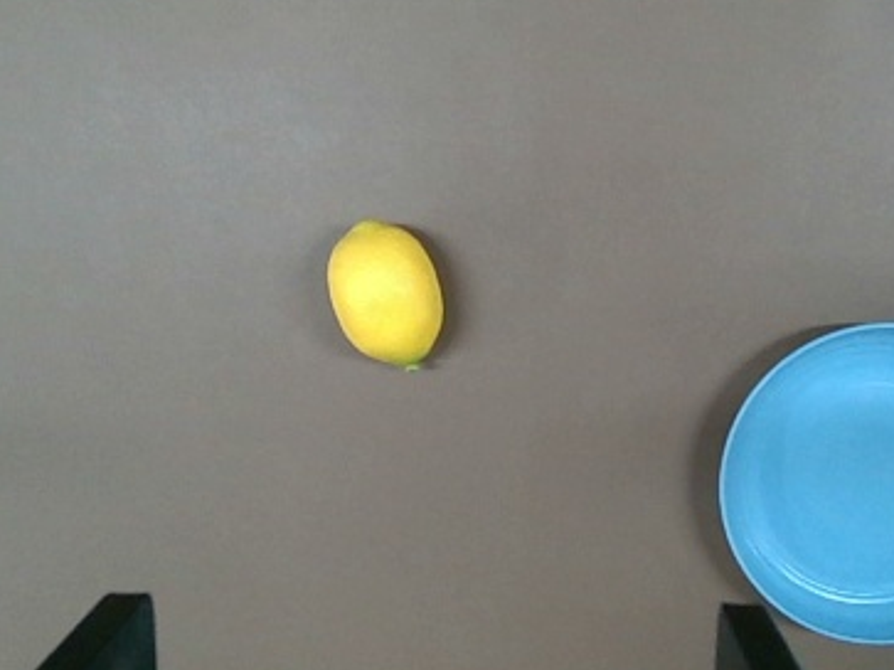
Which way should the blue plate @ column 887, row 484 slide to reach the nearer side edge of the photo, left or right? right
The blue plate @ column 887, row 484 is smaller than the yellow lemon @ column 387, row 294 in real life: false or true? false
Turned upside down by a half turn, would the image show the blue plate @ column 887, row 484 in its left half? yes
